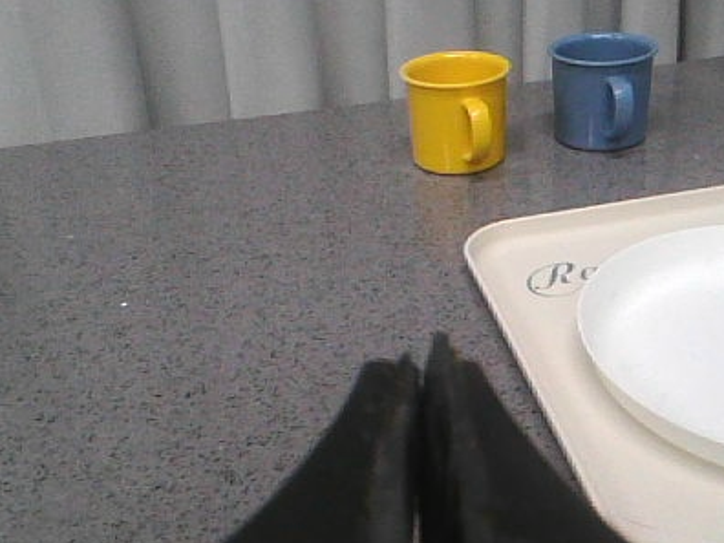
Q: What depth does the camera see the spot at pixel 300,472 at (m)? Digits only.
A: 0.091
Q: How far into the scene is the spot at pixel 501,222, counting from the camera (m)? Digits only.
A: 0.528
Q: Do you think the spot at pixel 64,139 or the spot at pixel 77,393 is closer to the camera?
A: spot at pixel 77,393
Q: Could you estimate how far the spot at pixel 668,503 is from the camera (m)? Digits only.
A: 0.338
